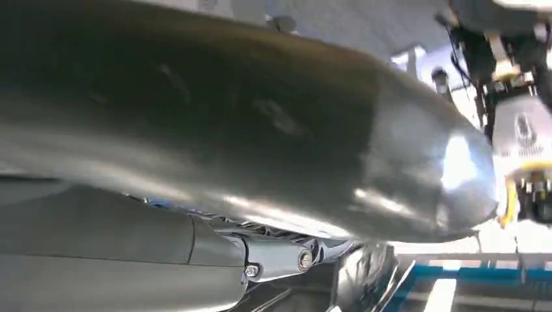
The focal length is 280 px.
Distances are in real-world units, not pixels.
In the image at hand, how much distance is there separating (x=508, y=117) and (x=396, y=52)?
2.18 meters

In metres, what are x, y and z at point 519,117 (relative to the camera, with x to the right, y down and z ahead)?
(1.145, -0.188, 1.314)

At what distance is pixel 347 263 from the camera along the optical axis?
7.827 ft

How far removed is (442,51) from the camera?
3.44 meters

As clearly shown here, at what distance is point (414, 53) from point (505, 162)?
7.402ft

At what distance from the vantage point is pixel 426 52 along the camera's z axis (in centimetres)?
335.2

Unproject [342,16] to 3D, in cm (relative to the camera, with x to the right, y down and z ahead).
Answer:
(54.8, -117.0, 231.4)

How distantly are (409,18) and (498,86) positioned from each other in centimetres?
132.9

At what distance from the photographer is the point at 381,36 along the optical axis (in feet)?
9.16

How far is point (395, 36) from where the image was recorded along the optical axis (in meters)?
2.84

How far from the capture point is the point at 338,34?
102.08 inches

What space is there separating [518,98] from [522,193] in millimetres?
487

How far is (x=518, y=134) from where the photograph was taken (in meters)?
1.31

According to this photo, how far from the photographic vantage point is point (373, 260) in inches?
112.49

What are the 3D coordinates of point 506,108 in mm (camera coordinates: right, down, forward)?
(1123, -242, 1358)

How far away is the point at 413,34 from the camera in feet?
9.39

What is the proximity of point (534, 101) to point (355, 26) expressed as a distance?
1592 millimetres
